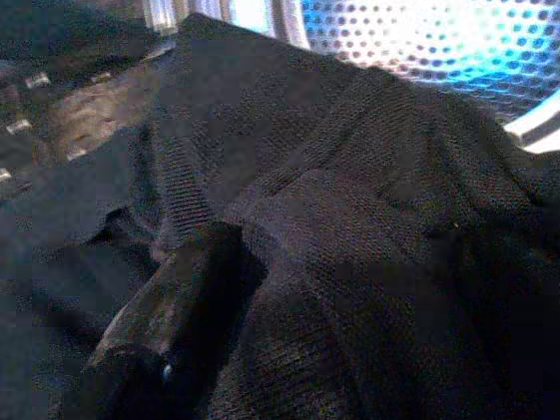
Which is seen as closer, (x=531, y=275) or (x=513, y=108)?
(x=531, y=275)

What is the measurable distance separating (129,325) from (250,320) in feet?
0.070

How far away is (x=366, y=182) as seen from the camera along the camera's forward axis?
0.099 m

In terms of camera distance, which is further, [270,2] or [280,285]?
[270,2]

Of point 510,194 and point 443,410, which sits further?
point 510,194

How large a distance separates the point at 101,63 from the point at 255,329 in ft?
1.024

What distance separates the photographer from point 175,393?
0.208ft

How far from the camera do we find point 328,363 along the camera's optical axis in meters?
0.066

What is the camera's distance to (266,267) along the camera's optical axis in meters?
0.079

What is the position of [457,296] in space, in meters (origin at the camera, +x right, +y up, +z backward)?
(0.036, -0.018, -0.082)

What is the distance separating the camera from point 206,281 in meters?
0.069

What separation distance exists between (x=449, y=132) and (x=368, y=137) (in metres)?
0.022

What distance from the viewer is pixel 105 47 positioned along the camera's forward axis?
32.0 cm

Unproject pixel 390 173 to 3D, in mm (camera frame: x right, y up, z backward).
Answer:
(28, 9, -100)

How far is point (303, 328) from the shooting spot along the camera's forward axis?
0.069 meters

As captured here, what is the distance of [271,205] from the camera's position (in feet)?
0.286

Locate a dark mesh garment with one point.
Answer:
[367, 225]

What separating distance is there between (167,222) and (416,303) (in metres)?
0.065
